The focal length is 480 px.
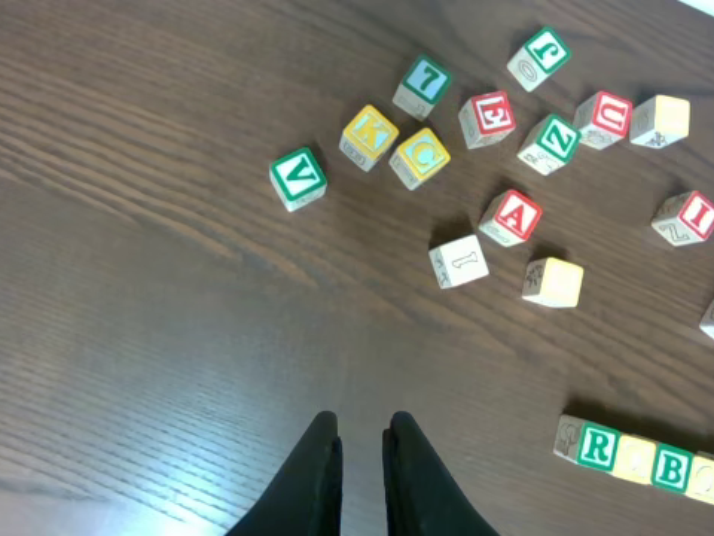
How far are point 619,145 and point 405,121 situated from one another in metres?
0.186

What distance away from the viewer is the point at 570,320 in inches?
15.00

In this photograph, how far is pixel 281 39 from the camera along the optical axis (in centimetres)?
37.2

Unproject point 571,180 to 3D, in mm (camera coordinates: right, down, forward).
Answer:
(176, -71, 395)

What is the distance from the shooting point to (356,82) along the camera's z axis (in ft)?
1.236

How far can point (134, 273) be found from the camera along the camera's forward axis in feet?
1.108

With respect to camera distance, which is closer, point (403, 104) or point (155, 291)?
point (155, 291)

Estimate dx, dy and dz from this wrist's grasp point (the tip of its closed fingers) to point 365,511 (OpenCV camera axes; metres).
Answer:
(0.006, 0.140, 0.248)

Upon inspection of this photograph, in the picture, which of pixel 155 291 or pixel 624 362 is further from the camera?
pixel 624 362

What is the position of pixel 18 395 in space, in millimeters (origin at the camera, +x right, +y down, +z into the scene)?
(-225, 85, 319)

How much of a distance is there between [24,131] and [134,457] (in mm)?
239

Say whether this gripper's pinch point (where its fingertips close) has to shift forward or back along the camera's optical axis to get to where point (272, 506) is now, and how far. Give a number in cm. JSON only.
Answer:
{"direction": "back", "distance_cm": 3.5}

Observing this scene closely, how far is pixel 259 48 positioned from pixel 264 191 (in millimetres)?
112

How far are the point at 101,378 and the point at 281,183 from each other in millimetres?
181

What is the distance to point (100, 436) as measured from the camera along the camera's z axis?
12.73 inches

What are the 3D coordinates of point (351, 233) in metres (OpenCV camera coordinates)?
(-0.004, -0.026, 0.363)

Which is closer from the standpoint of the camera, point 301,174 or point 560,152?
point 301,174

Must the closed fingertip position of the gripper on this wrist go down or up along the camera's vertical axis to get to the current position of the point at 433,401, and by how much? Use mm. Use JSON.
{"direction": "down", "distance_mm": 65}

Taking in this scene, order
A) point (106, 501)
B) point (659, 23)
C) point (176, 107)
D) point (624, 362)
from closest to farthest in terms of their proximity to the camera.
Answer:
point (106, 501), point (176, 107), point (624, 362), point (659, 23)

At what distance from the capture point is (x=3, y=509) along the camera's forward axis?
0.310 meters

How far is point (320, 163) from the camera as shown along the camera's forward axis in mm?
366

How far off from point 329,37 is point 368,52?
0.106 feet

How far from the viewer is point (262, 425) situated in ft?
1.114

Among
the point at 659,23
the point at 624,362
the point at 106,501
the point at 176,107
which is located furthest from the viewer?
the point at 659,23

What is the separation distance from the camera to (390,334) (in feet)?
1.179

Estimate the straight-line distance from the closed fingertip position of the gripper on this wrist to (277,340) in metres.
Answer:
0.259

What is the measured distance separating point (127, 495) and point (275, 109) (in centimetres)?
29.1
